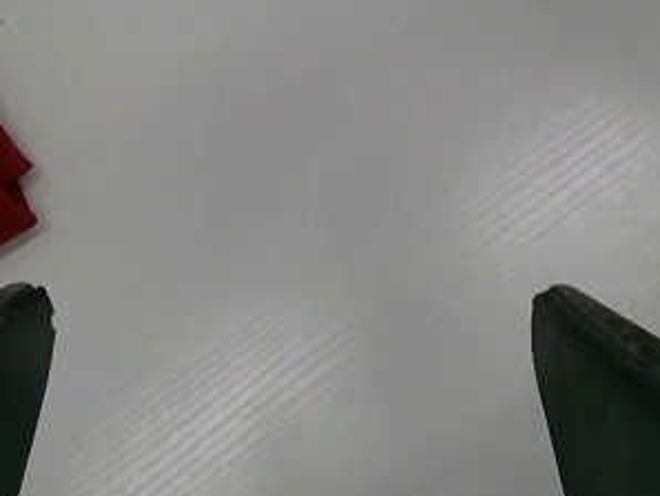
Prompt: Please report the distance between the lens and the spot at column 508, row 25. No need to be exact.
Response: 36 centimeters or so.

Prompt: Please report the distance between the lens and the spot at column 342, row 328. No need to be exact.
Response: 34 centimeters or so.

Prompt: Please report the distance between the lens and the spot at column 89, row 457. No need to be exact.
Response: 33 centimeters or so.

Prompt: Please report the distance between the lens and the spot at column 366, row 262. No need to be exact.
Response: 34 centimeters or so.

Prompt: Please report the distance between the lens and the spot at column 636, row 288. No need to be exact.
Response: 34 centimeters or so.

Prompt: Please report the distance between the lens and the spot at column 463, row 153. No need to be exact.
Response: 35 centimeters or so.

